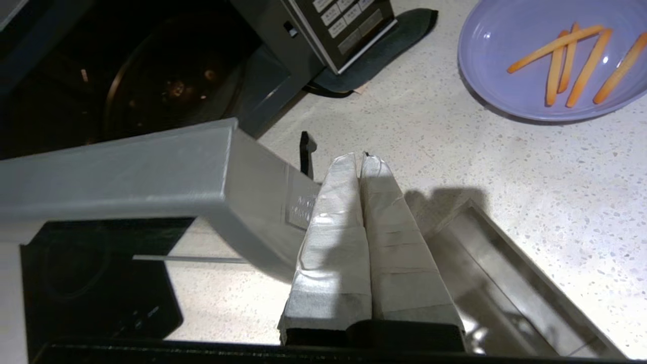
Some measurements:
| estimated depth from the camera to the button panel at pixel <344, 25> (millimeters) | 370 |
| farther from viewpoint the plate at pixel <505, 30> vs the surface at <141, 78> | surface at <141, 78> |
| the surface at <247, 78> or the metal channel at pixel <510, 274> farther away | surface at <247, 78> |
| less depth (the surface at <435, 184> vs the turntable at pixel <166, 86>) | surface at <435, 184> |
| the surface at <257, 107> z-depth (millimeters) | 437 |
